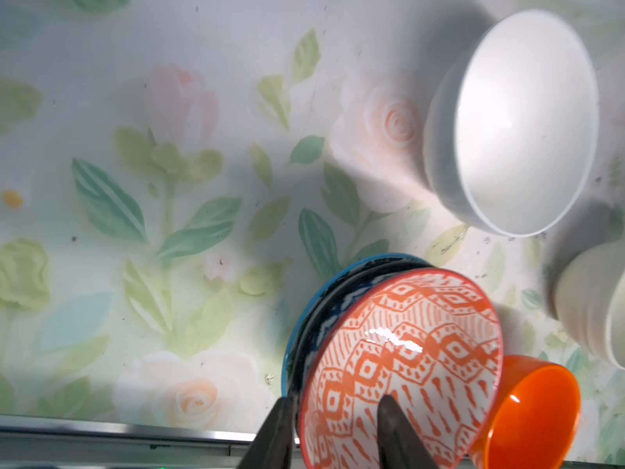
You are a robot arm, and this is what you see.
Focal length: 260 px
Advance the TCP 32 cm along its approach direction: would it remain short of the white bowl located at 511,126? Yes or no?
no

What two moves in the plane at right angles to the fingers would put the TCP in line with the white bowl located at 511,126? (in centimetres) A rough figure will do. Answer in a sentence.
The end effector points straight at the white bowl located at 511,126 after shifting 14 cm to the right and 8 cm up.

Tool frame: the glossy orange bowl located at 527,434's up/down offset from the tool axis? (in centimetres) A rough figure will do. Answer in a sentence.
From the hand camera's perspective, the glossy orange bowl located at 527,434 is offset from the gripper centerline by 17 cm down.

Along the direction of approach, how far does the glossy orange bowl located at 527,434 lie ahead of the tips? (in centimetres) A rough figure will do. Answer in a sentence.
Along the gripper's pointing direction, the glossy orange bowl located at 527,434 lies ahead of the fingertips by 9 cm.

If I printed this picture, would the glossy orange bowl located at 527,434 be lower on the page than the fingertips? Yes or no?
Yes.

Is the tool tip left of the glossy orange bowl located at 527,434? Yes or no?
yes

